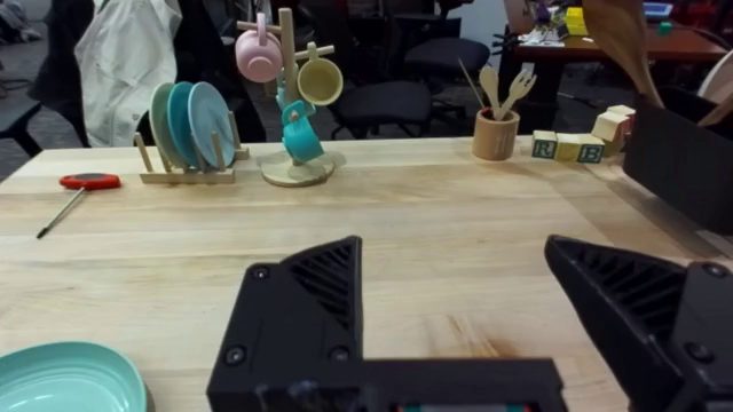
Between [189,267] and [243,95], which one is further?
[243,95]

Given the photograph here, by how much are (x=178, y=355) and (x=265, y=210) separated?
21.2cm

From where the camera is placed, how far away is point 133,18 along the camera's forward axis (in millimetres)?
1153

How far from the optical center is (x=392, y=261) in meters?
0.435

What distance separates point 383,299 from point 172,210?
0.986 feet

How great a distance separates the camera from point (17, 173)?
605 millimetres

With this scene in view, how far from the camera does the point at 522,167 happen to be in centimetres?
58.9

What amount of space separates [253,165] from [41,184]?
0.952 feet

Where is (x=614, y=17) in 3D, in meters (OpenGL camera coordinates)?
(0.266, 0.203, -0.440)

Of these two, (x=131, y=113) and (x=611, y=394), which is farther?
(x=131, y=113)

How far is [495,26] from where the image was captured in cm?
298.5

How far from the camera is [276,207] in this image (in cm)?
51.9

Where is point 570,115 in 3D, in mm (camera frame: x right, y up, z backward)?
(1447, 663, -2903)

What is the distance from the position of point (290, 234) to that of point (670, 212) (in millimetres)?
448

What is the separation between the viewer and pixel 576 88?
10.740 ft

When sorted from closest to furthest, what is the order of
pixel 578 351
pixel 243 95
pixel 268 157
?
pixel 578 351 < pixel 268 157 < pixel 243 95

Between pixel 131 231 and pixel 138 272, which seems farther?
pixel 131 231

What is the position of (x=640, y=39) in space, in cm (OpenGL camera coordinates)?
(29.0, 17.8, -43.5)

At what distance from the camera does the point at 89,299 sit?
0.400 meters

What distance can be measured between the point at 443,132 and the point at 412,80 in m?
0.382

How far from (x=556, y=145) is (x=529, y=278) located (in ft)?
0.866

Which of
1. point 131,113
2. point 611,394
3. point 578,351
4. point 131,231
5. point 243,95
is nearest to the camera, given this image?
point 611,394

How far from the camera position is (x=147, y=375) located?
0.331m
